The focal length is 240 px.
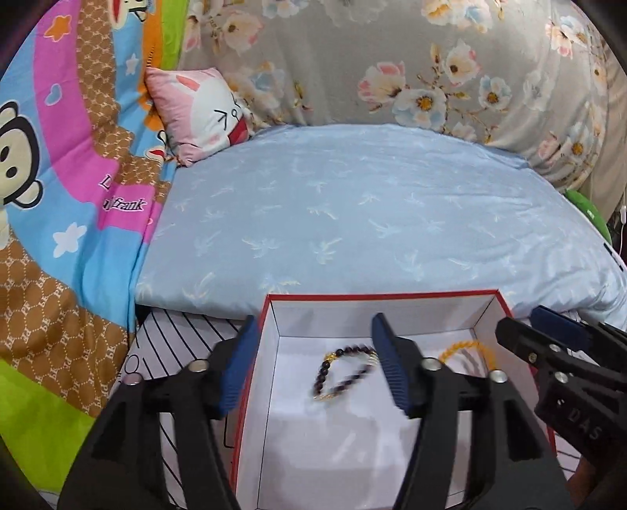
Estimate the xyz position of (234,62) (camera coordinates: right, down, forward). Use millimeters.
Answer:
(-296, -725, 656)

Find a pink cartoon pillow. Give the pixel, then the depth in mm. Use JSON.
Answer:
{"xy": [204, 113], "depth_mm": 577}

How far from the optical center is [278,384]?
19.9 cm

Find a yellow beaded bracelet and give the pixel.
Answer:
[466,349]

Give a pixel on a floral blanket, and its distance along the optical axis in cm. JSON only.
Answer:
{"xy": [392, 59], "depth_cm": 61.0}

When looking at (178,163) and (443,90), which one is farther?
(443,90)

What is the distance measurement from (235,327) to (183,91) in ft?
2.23

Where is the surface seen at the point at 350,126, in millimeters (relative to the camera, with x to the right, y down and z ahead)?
(139, -486, 815)

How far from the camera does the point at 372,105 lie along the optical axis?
77.0cm

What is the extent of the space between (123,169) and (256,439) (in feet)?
1.72

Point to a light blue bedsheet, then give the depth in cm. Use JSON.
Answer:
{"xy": [372, 212], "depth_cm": 36.5}

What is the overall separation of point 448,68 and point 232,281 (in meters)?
0.99

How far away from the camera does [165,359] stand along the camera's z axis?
20.8 centimetres

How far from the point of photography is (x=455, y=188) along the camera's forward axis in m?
0.46

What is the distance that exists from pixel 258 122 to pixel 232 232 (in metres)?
0.73

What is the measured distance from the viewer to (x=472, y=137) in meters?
0.78

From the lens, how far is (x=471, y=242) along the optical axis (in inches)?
11.92

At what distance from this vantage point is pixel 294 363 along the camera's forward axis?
216 millimetres

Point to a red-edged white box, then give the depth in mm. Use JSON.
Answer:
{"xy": [384, 299], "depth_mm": 200}

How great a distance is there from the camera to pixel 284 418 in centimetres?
17.3

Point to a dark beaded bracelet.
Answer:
(345,373)

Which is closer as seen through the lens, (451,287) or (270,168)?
(451,287)

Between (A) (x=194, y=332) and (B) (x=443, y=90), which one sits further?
(B) (x=443, y=90)
